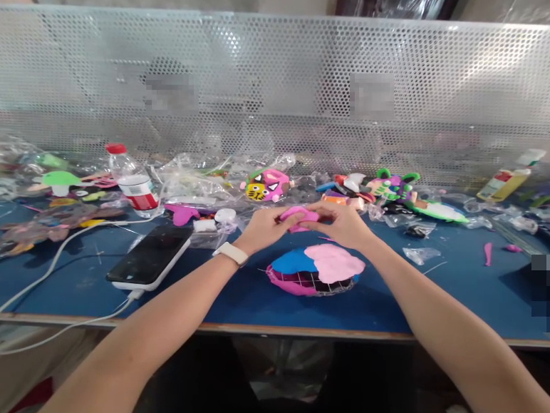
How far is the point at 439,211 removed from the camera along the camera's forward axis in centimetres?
58.5

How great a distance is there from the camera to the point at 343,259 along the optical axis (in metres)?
0.373

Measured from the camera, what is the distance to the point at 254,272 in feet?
1.317

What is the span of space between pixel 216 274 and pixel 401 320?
0.998ft

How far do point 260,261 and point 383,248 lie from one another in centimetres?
22.8

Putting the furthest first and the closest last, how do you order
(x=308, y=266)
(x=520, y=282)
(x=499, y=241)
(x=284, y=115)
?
(x=284, y=115) → (x=499, y=241) → (x=520, y=282) → (x=308, y=266)

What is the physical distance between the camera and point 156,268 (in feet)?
1.244

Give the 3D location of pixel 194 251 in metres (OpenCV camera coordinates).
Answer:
(-0.171, 0.128, 0.477)

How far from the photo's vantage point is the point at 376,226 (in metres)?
0.563

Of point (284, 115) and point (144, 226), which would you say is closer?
point (144, 226)

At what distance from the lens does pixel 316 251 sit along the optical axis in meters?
0.385

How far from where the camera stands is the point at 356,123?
111.1 centimetres

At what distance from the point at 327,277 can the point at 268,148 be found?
0.767 m

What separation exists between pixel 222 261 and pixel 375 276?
0.260 metres

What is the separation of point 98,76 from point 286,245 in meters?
1.170

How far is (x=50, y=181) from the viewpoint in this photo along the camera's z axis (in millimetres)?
673

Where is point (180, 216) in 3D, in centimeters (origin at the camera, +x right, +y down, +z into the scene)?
(-22.8, 3.6, 55.5)

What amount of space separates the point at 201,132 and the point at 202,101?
0.294 meters

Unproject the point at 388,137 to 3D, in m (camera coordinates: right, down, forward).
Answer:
(0.522, -0.416, 1.043)

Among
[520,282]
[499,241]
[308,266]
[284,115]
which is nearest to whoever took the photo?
[308,266]

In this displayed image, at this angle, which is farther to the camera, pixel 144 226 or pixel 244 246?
pixel 144 226

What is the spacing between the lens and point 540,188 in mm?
635
